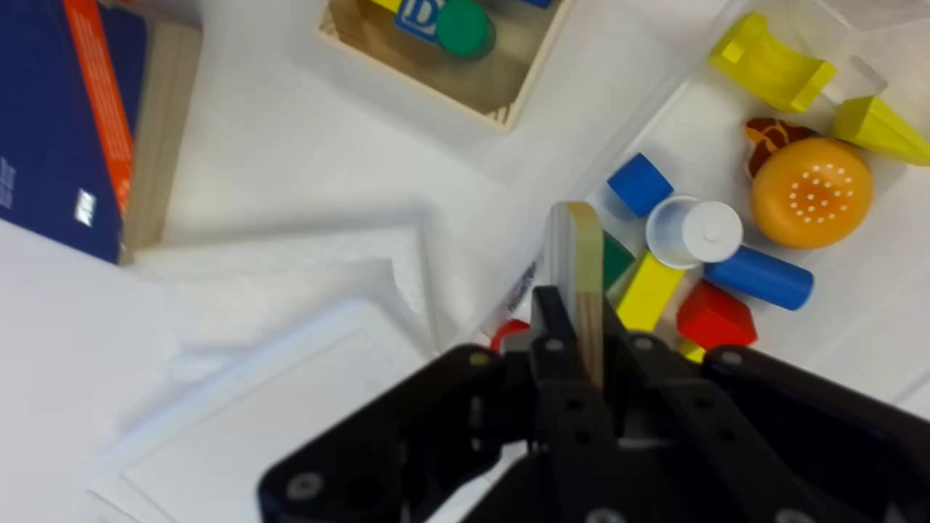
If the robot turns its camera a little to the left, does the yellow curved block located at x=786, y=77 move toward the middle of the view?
No.
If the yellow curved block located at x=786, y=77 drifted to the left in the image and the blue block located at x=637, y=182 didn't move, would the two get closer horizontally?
Yes.
